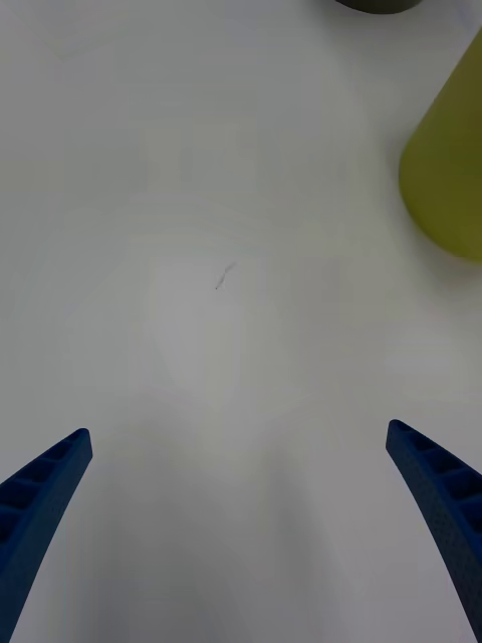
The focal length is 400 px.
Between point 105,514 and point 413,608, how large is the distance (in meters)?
0.231

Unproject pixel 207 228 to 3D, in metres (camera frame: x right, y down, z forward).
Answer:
(-0.024, -0.078, 0.322)

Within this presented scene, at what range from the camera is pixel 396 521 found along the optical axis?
0.296 m

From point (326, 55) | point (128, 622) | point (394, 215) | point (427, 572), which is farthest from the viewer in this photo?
point (326, 55)

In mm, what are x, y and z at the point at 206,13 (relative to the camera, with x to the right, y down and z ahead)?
(-29, -300, 375)

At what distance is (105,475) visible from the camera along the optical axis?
0.266 meters

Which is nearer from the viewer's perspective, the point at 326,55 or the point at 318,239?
the point at 318,239

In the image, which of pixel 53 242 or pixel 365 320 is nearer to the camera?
pixel 53 242

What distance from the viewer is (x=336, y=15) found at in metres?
0.402

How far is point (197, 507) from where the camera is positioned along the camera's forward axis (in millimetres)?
270

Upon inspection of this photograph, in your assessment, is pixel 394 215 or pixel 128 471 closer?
pixel 128 471

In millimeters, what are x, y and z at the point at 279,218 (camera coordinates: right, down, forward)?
(36, -90, 336)

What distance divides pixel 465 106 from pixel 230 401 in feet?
0.876

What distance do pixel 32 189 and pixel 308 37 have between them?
1.002ft

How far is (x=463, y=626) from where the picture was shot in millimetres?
289

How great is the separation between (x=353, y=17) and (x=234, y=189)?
248mm

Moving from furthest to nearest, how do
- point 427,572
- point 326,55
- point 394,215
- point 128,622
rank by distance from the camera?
1. point 326,55
2. point 394,215
3. point 427,572
4. point 128,622

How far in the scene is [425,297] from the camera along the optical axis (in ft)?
1.129

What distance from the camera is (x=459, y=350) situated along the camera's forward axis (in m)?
0.339

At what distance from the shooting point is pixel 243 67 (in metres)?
0.367

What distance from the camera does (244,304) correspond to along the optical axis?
312 millimetres

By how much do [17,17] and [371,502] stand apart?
49.4 cm

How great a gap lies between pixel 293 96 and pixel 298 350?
24.2cm
